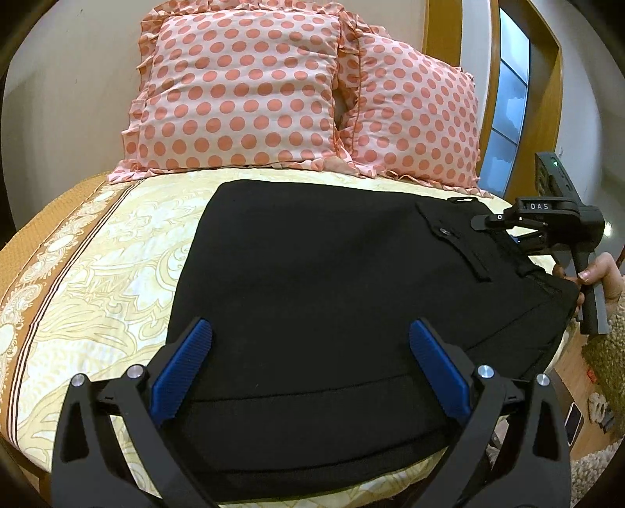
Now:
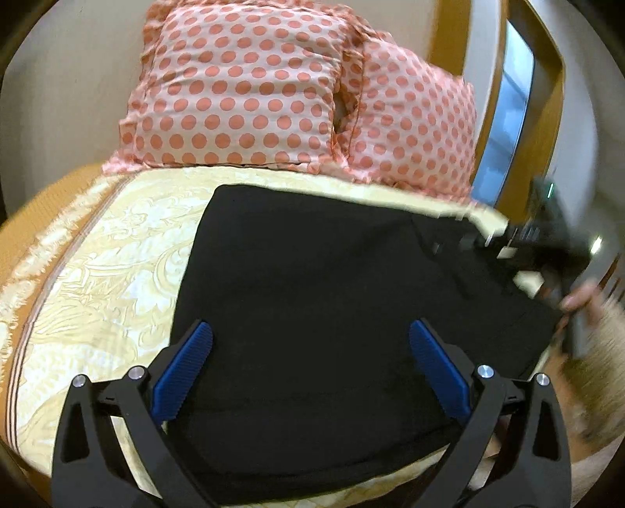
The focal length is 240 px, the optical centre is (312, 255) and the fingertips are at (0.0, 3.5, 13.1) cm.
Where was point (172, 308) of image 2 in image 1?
[171, 303]
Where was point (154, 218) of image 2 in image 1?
[157, 219]
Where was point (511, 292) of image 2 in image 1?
[523, 273]
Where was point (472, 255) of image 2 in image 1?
[482, 238]
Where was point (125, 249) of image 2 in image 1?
[129, 249]
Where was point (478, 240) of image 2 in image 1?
[490, 216]
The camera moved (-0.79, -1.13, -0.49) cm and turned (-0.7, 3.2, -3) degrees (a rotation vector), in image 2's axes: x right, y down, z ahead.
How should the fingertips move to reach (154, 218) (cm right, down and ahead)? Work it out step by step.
Same point in image 1: (157, 219)
Lens distortion: too large to triangulate
Depth by eye ~ 22.3 cm
Right of the camera ~ -17.6 cm
Down from the camera ~ -4.1 cm
Offset = (right, down, depth) - fingertips = (-17.6, -4.1, 22.3) - (0.0, 3.5, 13.1) = (-17.6, -7.6, 9.2) cm
Would the fingertips close on that exact spot? no
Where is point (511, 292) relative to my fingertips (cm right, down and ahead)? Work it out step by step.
Same point in image 1: (523, 273)
Lens distortion: too large to triangulate
Depth by eye ~ 19.5 cm
Right of the camera ~ 22.0 cm
Down from the camera ~ 4.1 cm
Offset = (right, down, depth) - fingertips = (22.0, 4.1, 19.5) - (0.0, 3.5, 13.1) = (22.0, 0.6, 6.4) cm
Would the fingertips close on that exact spot? no
